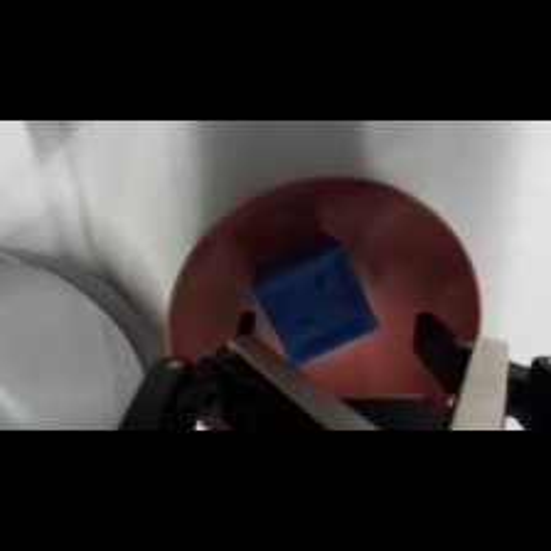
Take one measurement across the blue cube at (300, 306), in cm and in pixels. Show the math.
Physical span ≈ 5.4 cm
Edges: (271, 321), (354, 280)
Apparent span = √((354 − 271)² + (321 − 280)²) = 93 px
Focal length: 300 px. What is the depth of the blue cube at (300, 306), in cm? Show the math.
Depth = focal length × physical span / apparent span = 300 × 5.4 / 93 = 17.4 cm
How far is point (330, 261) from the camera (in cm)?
16.7
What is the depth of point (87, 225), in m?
0.196
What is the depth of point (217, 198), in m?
0.198
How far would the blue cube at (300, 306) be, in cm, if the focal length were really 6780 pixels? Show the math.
Depth = focal length × physical span / apparent span = 6780 × 5.4 / 93 = 393.7 cm
